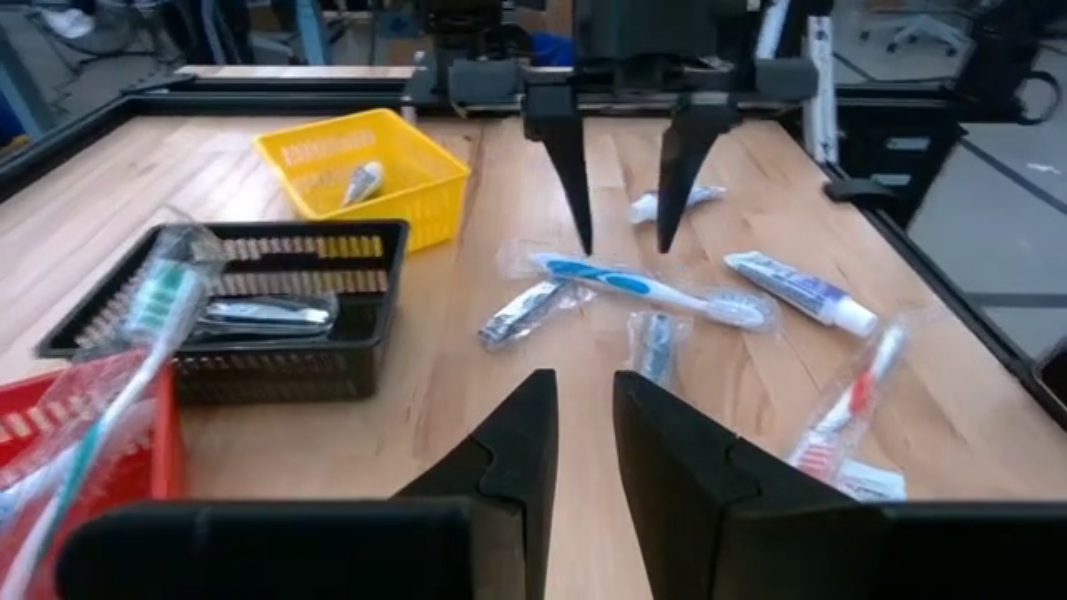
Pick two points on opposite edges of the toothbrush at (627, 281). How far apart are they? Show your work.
Physical size ≈ 16.0 cm
Edges: (530, 257), (769, 317)
Apparent size = √((769 - 530)² + (317 - 257)²) = 246 px
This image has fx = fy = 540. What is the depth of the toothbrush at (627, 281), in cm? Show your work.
Distance = focal length × physical size / apparent size = 540 × 16.0 / 246 = 35.1 cm
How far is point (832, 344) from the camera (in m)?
0.33
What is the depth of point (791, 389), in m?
0.30
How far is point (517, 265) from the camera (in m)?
0.38
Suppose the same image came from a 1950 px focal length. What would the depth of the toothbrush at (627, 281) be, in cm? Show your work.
Distance = focal length × physical size / apparent size = 1950 × 16.0 / 246 = 126.8 cm
